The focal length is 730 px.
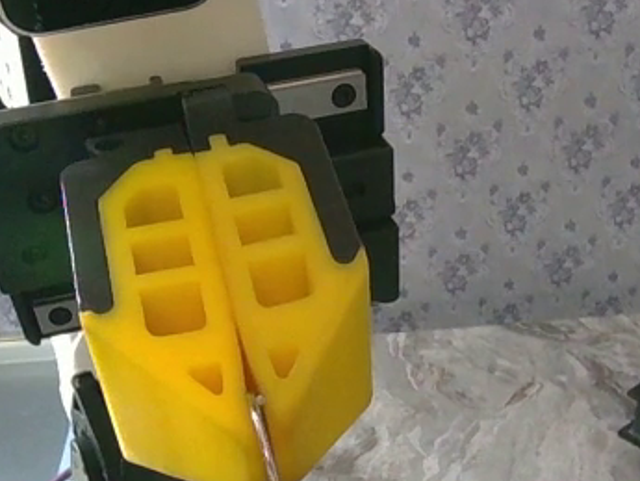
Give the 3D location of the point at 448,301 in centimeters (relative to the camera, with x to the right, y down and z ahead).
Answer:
(13.7, 6.7, 79.0)

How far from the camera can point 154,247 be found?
0.421ft

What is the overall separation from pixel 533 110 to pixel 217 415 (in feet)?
2.182

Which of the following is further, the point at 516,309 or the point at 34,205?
the point at 516,309

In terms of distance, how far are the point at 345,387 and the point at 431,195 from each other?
0.627 metres

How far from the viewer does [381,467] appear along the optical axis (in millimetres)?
553

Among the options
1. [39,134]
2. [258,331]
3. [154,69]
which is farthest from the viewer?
[154,69]

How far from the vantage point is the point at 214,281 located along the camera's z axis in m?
0.123

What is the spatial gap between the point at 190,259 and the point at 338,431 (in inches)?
1.58

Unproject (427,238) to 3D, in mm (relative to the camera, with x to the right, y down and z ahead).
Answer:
(109, -1, 756)

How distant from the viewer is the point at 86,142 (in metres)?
0.157

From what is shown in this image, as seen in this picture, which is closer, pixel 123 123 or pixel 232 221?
pixel 232 221

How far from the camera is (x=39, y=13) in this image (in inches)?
5.59

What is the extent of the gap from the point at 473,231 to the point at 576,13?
22.2cm

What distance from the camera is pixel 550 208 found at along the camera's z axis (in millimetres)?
762

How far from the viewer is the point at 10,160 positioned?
0.153 meters

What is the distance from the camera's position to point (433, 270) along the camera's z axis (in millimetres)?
772

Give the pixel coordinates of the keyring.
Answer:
(268, 444)
